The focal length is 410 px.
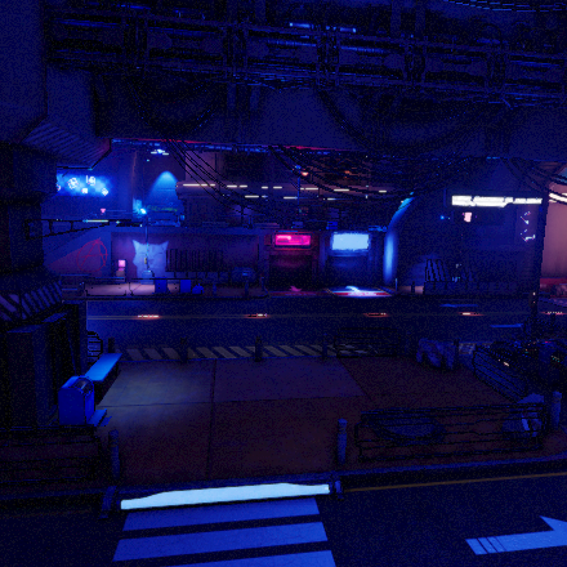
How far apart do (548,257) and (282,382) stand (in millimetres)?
30912

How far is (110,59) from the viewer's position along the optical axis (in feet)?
33.7

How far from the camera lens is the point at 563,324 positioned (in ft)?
80.3

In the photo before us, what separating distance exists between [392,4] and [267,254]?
2482 cm

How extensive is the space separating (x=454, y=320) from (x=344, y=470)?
17791 mm

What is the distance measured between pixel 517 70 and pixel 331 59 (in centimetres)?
551

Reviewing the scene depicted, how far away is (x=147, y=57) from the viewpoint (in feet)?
34.1

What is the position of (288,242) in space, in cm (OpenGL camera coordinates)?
(43, 357, -3542)

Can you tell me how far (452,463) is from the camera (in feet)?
32.7

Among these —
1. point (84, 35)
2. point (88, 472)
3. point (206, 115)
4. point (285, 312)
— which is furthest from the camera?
point (285, 312)

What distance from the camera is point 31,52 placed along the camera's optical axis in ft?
32.0

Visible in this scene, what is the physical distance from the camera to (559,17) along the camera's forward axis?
13.1 metres

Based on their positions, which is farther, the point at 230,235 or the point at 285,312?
the point at 230,235

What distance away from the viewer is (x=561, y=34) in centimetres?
1311

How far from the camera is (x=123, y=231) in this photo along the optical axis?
3362 cm

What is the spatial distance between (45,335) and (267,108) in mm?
10244

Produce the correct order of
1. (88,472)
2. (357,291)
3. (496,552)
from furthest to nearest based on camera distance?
(357,291) > (88,472) > (496,552)

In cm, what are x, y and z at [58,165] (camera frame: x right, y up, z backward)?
(-833, 441, -1531)

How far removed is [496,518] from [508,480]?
61.0 inches

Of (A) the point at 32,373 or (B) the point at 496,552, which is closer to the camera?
(B) the point at 496,552

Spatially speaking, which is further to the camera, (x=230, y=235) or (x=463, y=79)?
(x=230, y=235)

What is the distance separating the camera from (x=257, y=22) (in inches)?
467

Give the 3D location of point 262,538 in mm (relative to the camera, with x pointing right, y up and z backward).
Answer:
(-385, -4712, -7870)
